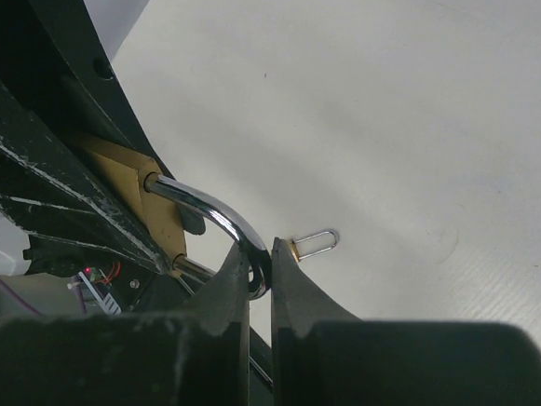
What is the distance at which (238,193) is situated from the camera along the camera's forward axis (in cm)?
49.6

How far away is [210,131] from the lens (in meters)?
0.529

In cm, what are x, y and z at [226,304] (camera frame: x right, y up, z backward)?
(-1.0, -2.3, -8.3)

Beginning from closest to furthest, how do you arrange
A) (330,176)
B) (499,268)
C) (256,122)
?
(499,268)
(330,176)
(256,122)

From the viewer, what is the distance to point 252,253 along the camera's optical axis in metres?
0.128

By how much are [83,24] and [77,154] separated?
53mm

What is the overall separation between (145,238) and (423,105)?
1.215 feet

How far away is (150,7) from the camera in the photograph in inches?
24.34

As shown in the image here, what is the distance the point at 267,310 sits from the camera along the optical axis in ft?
1.502

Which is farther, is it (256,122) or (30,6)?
(256,122)

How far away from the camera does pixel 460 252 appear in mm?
377

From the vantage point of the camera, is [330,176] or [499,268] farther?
[330,176]

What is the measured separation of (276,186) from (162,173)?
1.110ft

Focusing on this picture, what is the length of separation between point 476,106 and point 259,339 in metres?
0.367

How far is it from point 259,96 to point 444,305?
13.56 inches

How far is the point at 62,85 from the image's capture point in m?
0.141

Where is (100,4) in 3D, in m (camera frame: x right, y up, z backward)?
(-0.308, 0.360, -0.644)

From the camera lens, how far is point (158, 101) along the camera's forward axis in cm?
58.0

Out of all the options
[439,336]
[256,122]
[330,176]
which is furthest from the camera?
[256,122]

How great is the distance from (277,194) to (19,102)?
0.360 m

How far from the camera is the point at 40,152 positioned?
0.413 ft

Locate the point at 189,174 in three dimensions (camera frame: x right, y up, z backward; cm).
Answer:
(-12.0, 4.2, -53.5)

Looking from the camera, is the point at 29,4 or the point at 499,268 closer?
the point at 29,4
